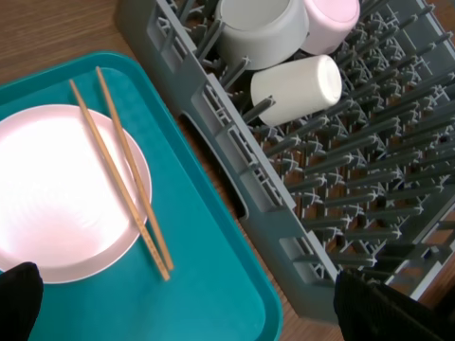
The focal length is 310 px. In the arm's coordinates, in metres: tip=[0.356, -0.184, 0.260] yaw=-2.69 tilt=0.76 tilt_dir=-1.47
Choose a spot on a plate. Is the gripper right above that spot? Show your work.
Plate: at (44, 216)
Where the gripper would land: (114, 257)
Offset right in the picture ≈ -0.073 m
Offset up in the picture ≈ 0.041 m
Picture right, in the arm's axes = (cos(yaw), sin(yaw)) = (cos(-2.69), sin(-2.69)) = (-0.900, -0.436)
Picture up, in the arm's axes = (-sin(yaw), cos(yaw)) = (0.436, -0.900)
Move = offset right * picture right + offset up * picture up = -0.073 * (-0.900, -0.436) + 0.041 * (0.436, -0.900) = (0.084, -0.005) m
Goal = tip + move = (0.356, -0.184) + (0.084, -0.005) = (0.440, -0.189) m
Distance to move = sqrt(0.084^2 + (-0.005)^2) = 0.084 m
Lined up (within 0.02 m)? 0.084 >= 0.02, so no
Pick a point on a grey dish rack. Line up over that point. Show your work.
Grey dish rack: at (360, 180)
Where the gripper would land: (114, 257)
Offset right in the picture ≈ 0.331 m
Offset up in the picture ≈ 0.106 m
Picture right, in the arm's axes = (cos(yaw), sin(yaw)) = (cos(-2.69), sin(-2.69)) = (-0.900, -0.436)
Picture up, in the arm's axes = (-sin(yaw), cos(yaw)) = (0.436, -0.900)
Move = offset right * picture right + offset up * picture up = 0.331 * (-0.900, -0.436) + 0.106 * (0.436, -0.900) = (-0.252, -0.240) m
Goal = tip + move = (0.356, -0.184) + (-0.252, -0.240) = (0.104, -0.424) m
Distance to move = sqrt((-0.252)^2 + (-0.240)^2) = 0.348 m
Lined up already (within 0.02 m)? 0.348 >= 0.02, so no
